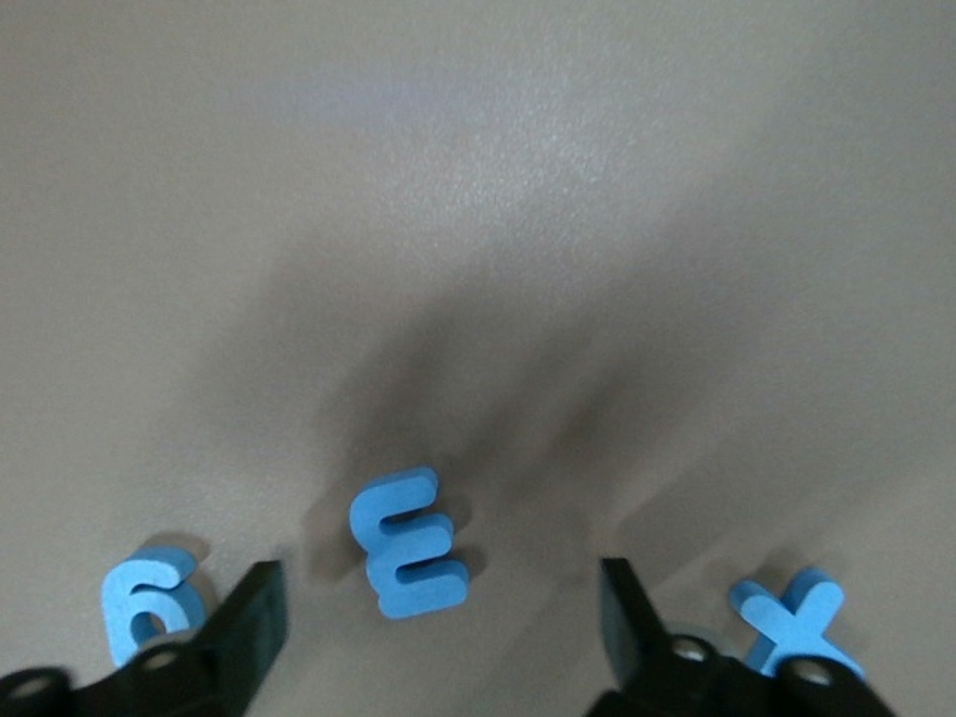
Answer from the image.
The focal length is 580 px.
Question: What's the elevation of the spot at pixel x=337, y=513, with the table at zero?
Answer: 0mm

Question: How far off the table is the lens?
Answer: 143mm

